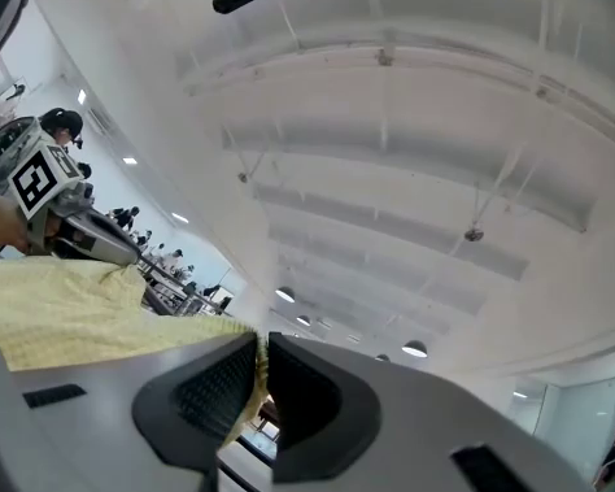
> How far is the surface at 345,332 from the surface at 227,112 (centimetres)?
About 778.9 centimetres.
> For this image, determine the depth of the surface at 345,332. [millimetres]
About 7323 millimetres.
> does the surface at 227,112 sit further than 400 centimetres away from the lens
No.
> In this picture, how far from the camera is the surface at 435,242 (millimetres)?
About 3283 millimetres.
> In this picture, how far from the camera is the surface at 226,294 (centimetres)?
About 654.2 centimetres.
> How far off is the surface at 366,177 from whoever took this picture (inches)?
About 117.7 inches.
